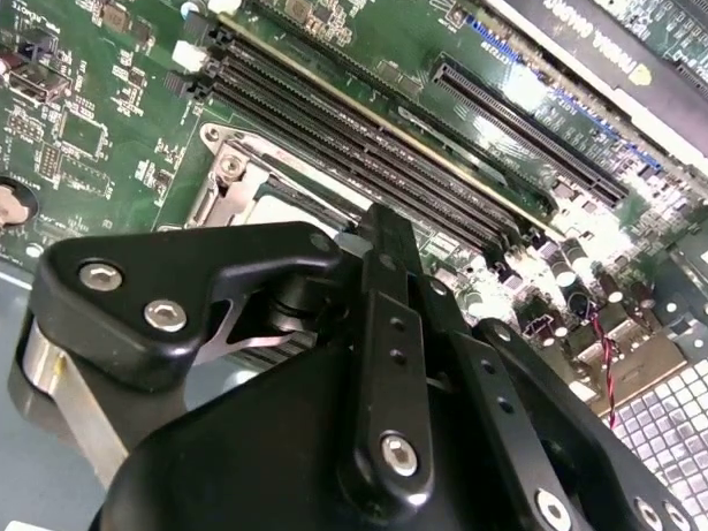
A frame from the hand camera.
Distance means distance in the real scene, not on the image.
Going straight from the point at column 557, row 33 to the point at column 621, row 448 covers 83 millimetres.
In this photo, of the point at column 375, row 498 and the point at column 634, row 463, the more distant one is the point at column 634, row 463.
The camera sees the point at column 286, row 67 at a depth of 158 millimetres.
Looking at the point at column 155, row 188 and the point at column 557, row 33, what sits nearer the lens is the point at column 557, row 33.
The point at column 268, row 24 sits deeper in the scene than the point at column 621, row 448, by 50 millimetres.
